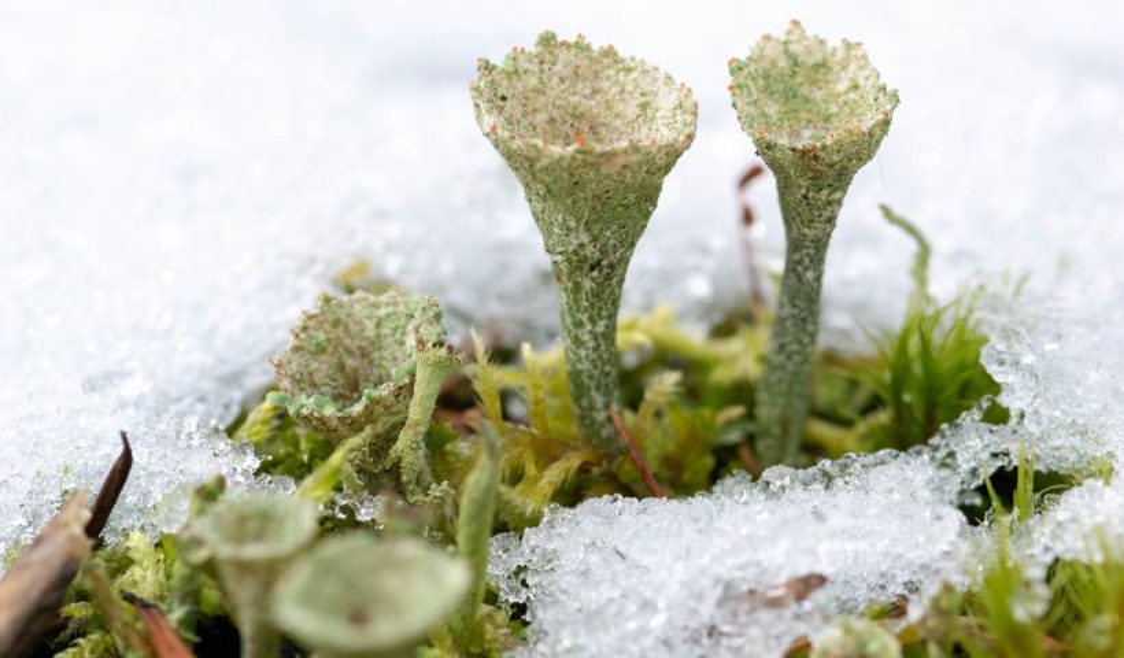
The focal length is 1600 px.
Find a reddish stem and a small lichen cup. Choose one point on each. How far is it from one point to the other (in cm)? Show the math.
Reddish stem: pixel (636, 454), depth ≈ 7.4 cm
Small lichen cup: pixel (812, 177), depth ≈ 6.7 cm
Offset across the image ≈ 1.4 cm
Depth offset = 7.4 − 6.7 = 0.7 cm
Straight-line distance = √(offset across the image² + depth offset²) = √(1.4² + 0.7²) = 1.6 cm
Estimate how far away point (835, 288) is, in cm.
9.6
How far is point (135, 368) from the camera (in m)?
0.077
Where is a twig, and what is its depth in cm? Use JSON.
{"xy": [110, 490], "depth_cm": 6.6}
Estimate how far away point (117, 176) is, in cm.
9.7
